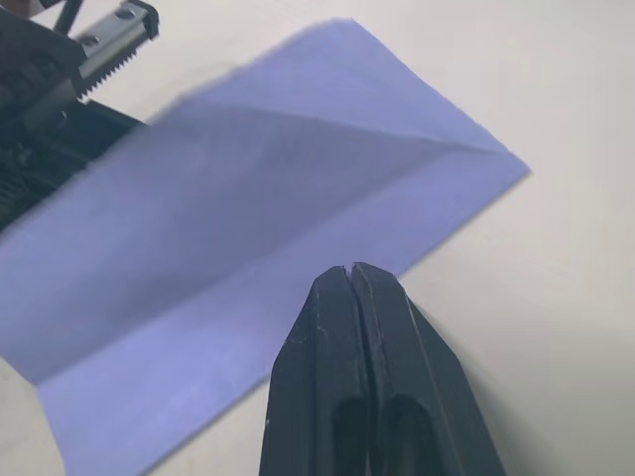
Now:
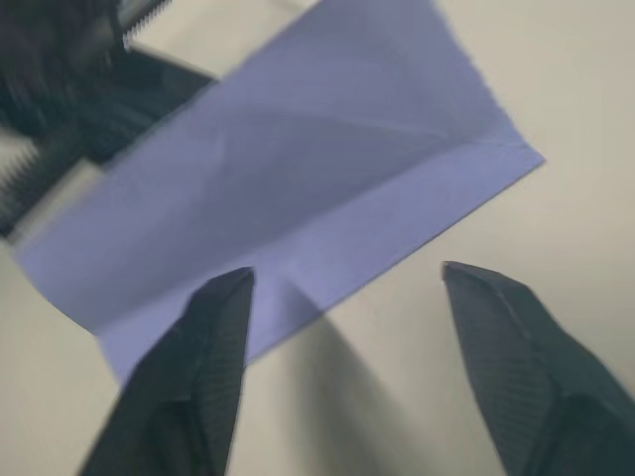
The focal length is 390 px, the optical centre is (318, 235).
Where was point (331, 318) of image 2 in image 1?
hidden
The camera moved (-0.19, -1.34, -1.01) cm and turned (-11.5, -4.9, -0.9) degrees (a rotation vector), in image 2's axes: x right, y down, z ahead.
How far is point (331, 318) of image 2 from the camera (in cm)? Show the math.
Match in image 1: hidden, so can't triangulate
Depth by eye ≈ 11.0 cm
